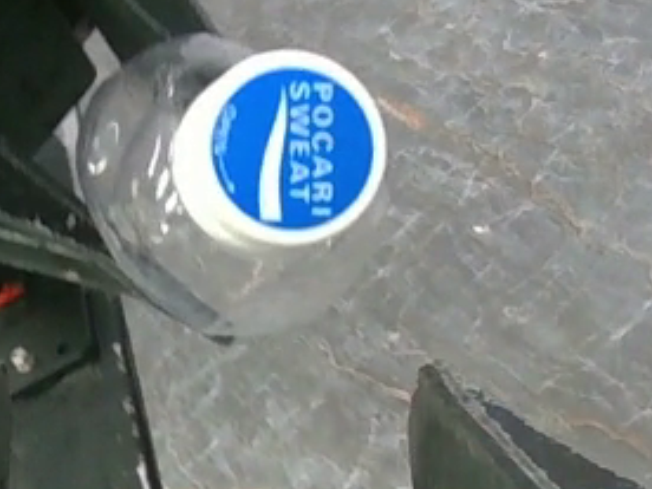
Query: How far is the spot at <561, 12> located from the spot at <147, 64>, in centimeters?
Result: Straight line: 33 centimeters.
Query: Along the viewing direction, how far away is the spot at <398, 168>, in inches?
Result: 19 inches from the camera.
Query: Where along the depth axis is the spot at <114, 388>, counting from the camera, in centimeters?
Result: Depth: 45 centimeters.
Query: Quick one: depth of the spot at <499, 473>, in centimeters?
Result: The spot at <499, 473> sits about 10 centimeters away.
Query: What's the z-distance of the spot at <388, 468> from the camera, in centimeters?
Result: The depth is 37 centimeters.
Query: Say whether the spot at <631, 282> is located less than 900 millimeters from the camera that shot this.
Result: Yes.
